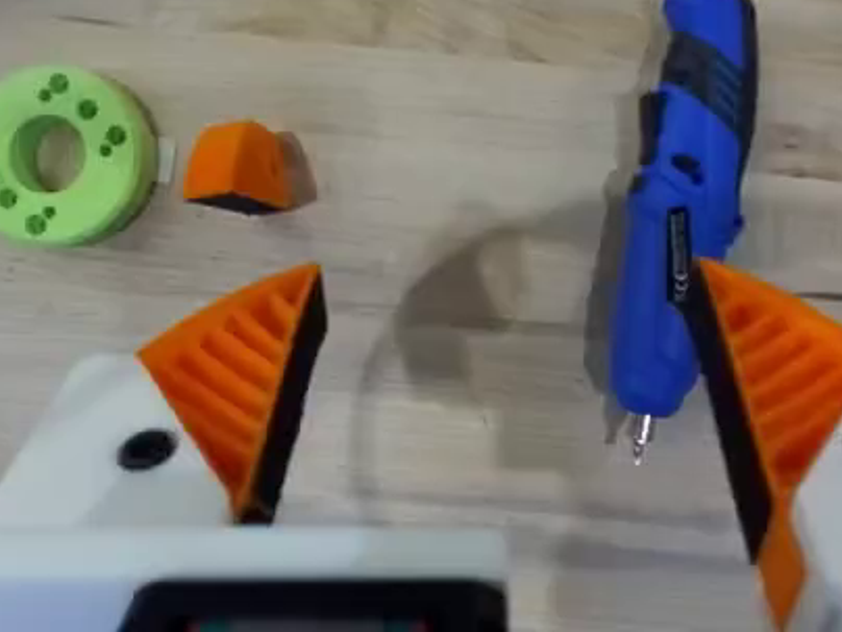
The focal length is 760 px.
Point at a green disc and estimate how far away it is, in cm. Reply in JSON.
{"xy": [46, 99], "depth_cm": 37.3}
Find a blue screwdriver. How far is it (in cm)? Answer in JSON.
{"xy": [699, 111], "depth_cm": 35.2}
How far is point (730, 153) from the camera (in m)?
0.35
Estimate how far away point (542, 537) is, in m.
0.38
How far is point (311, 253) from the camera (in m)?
0.39
